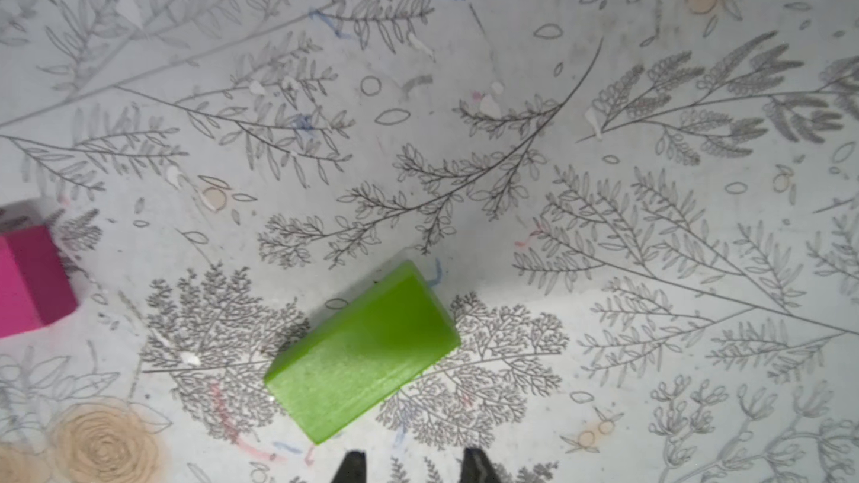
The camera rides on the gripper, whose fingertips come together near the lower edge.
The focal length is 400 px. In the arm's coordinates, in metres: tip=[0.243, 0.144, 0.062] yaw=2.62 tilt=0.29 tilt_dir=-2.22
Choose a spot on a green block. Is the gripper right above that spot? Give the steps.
Green block: pixel (362, 349)
Spot straight below the gripper: (412, 386)
Gap right in the image ≈ -0.016 m
Gap up in the image ≈ 0.012 m
Image right, in the arm's axes = (cos(yaw), sin(yaw)) = (cos(2.62), sin(2.62)) = (-0.867, 0.498)
Image up, in the arm's axes = (-sin(yaw), cos(yaw)) = (-0.498, -0.867)
Move = gap right · image right + gap up · image up = -0.016 · (-0.867, 0.498) + 0.012 · (-0.498, -0.867) = (0.008, -0.018) m
Target = tip + move = (0.243, 0.144) + (0.008, -0.018) = (0.251, 0.126) m
Length of the move = √(0.008² + (-0.018)²) = 0.01970 m
Lined up (within 0.02 m)? 0.01970 < 0.02, so yes
